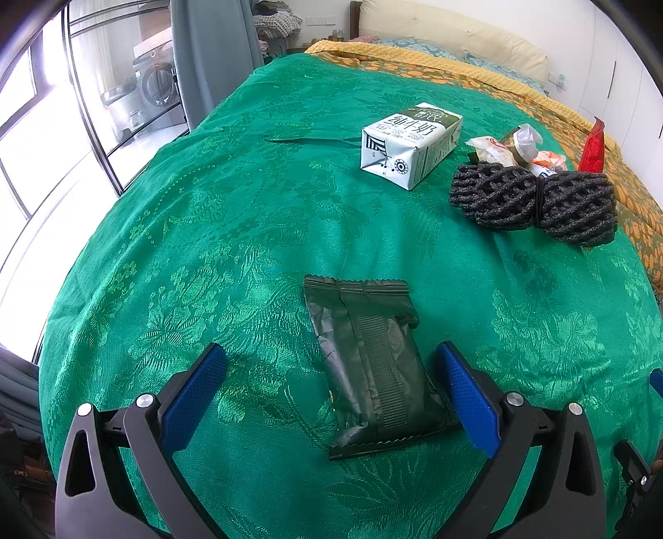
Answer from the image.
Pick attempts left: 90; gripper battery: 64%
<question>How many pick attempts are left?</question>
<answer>There are 90 pick attempts left.</answer>
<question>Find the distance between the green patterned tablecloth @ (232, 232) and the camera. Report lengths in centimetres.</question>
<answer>15.6 cm</answer>
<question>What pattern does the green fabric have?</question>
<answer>It has a tone-on-tone pattern of flowers and leaves.</answer>
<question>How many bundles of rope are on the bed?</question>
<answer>One</answer>
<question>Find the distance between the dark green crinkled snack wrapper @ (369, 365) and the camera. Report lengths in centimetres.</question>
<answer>9.2 cm</answer>
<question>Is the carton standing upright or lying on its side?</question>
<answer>Lying on its side</answer>
